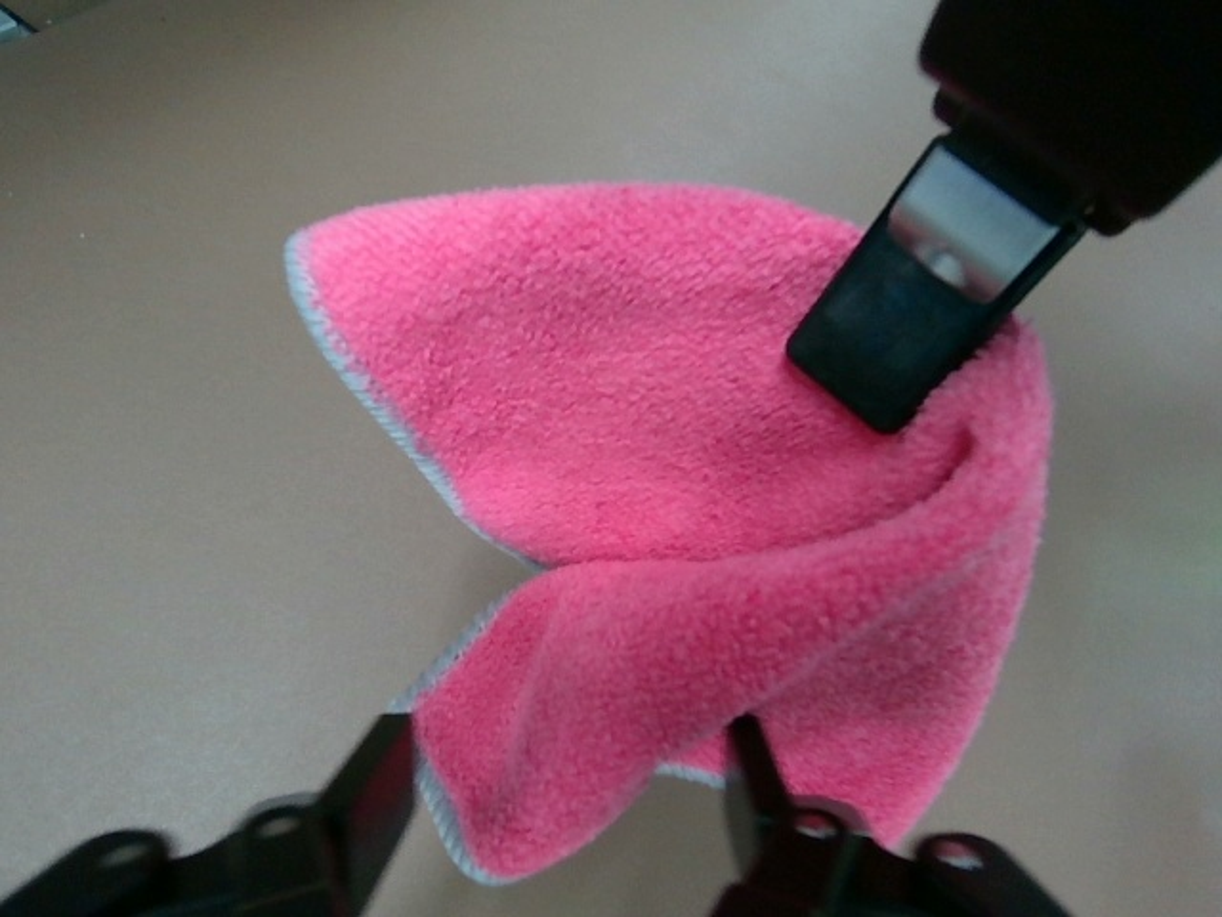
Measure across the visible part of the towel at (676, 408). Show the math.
True size: about 11.9 cm
Edges: (654, 185), (713, 784)
Size in the image = sqrt((713 - 654)^2 + (784 - 185)^2) = 602 px
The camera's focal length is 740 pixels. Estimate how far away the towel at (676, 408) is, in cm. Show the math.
Depth = focal length * true size / size in the image = 740 * 11.9 / 602 = 14.6 cm
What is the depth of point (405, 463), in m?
0.383
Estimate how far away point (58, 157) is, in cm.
39.7
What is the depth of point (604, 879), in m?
0.330
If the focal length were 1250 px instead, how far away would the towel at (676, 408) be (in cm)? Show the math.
Depth = focal length * true size / size in the image = 1250 * 11.9 / 602 = 24.7 cm
